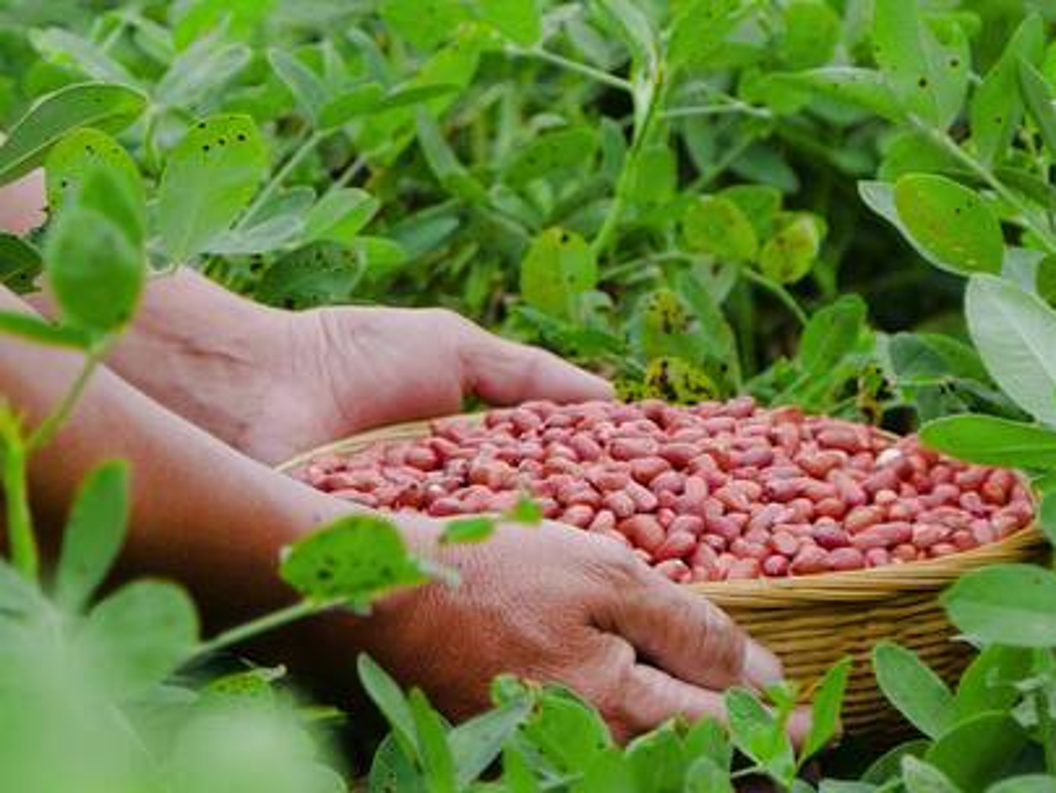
By my estimate, the woven bamboo basket is 150 centimetres from the camera.
The camera sees the basket rim at a depth of 149 centimetres.
Between the pile of peanuts located at x=697, y=486 and the basket rim located at x=765, y=585, the distance is 13 centimetres.
Relative to the camera, point x=692, y=554 sits at a depth of 156 centimetres.
Comparing point x=1039, y=611 with point x=272, y=371, the object at greater depth is point x=272, y=371.
Seen from the camera, the pile of peanuts lies at a depth of 161 centimetres.
The depth at point x=926, y=494 is 166 centimetres.
